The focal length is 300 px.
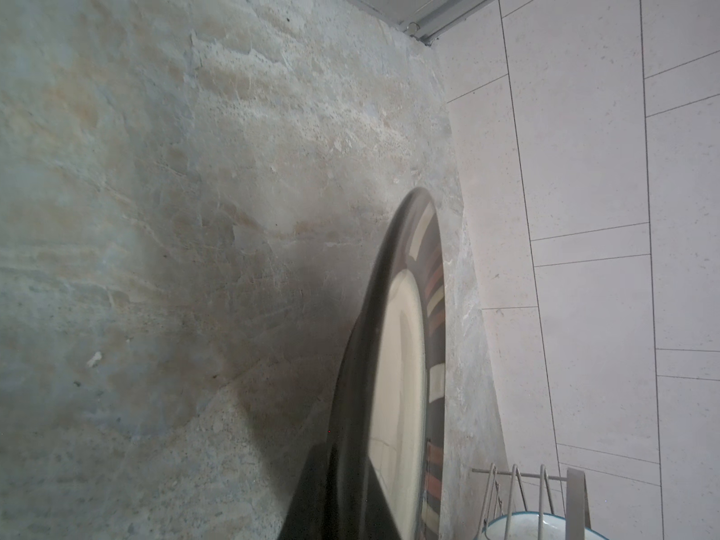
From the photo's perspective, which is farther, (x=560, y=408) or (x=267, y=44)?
(x=560, y=408)

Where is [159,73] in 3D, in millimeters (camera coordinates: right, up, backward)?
(-87, 79, -127)

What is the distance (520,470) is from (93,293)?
0.72 meters

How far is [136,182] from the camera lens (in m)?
0.11

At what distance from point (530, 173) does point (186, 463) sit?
1.626 feet

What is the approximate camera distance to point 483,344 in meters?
0.49

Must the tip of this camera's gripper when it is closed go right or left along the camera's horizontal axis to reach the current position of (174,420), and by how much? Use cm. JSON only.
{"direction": "left", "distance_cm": 6.7}

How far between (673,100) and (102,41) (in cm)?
51.0

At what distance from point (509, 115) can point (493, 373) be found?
1.276ft

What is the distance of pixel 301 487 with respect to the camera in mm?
70

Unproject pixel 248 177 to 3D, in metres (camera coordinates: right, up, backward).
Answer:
(-0.060, 0.045, -0.157)

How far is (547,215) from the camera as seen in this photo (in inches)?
17.85

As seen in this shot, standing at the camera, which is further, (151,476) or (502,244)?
(502,244)

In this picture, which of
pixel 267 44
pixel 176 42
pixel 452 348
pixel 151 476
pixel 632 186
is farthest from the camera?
pixel 632 186

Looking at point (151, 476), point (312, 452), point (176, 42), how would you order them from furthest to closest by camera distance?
point (176, 42) > point (151, 476) > point (312, 452)

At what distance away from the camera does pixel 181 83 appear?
0.14m

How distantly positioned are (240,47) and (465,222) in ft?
1.23

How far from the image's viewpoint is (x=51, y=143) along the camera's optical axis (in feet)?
0.31

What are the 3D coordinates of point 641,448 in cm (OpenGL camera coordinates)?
(41.4, -24.7, -47.4)

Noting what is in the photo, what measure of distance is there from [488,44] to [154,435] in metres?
0.53

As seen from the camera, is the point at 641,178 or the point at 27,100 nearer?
the point at 27,100

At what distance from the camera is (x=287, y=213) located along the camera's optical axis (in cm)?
17.5

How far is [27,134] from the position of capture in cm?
9.0

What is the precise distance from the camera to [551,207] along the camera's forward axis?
449mm

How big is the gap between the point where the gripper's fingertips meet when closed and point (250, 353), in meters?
0.07

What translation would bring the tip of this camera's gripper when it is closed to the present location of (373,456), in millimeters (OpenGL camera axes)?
(16, -28, -52)

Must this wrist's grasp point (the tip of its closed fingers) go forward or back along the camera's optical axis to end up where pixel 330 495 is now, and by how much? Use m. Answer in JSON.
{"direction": "back", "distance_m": 0.022}
